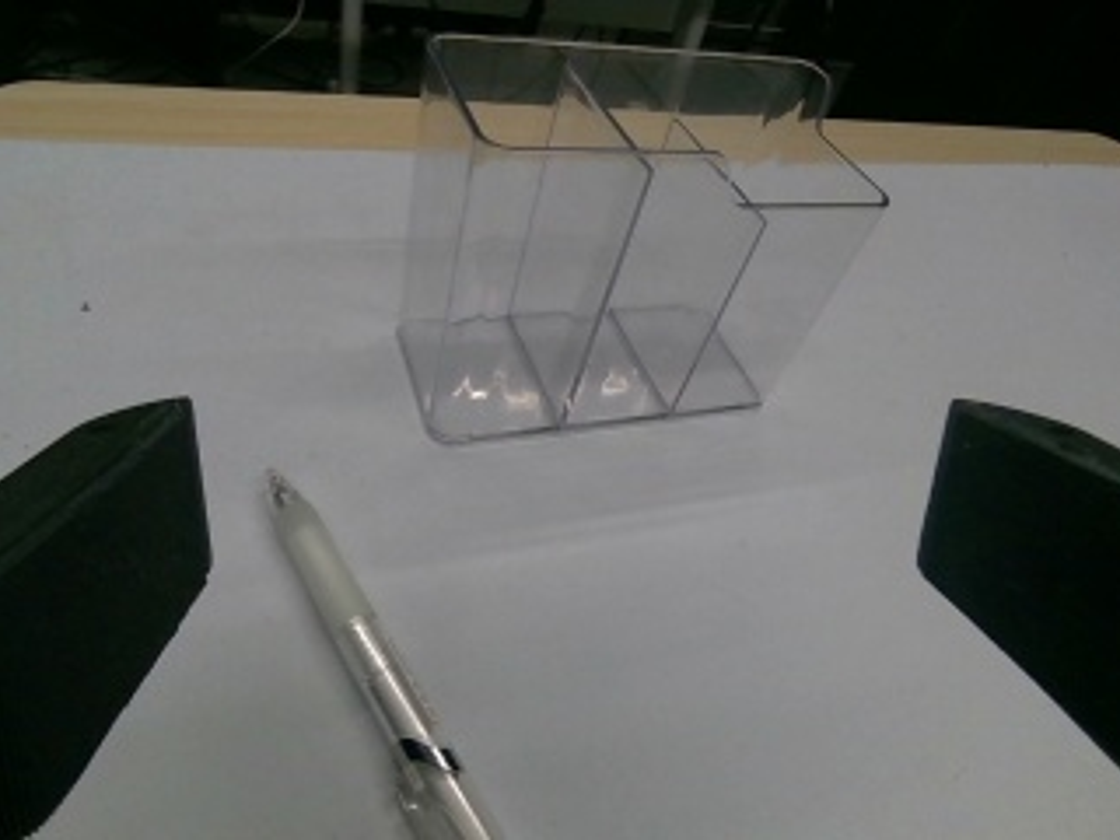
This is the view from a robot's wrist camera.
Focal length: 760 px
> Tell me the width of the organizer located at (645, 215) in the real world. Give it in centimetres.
approximately 13 centimetres
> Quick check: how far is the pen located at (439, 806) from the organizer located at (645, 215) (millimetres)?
approximately 150 millimetres
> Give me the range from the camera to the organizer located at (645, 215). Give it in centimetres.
approximately 20 centimetres
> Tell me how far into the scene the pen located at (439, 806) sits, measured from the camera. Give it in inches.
approximately 7 inches
